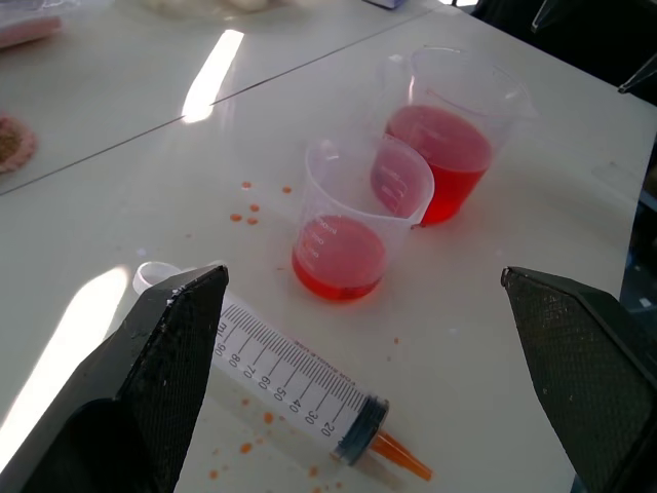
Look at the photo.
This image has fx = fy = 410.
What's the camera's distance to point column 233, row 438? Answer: About 0.206 metres
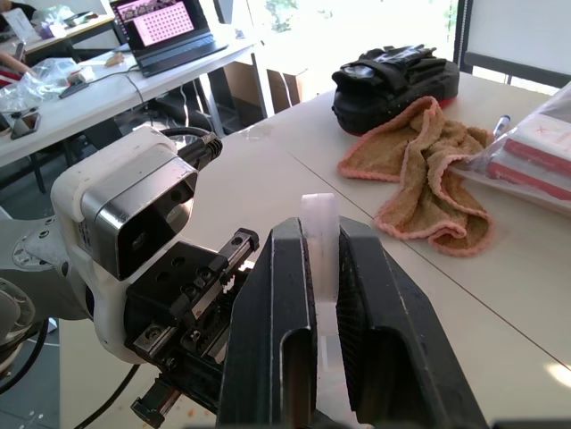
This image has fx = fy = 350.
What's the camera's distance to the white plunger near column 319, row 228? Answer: About 0.088 metres
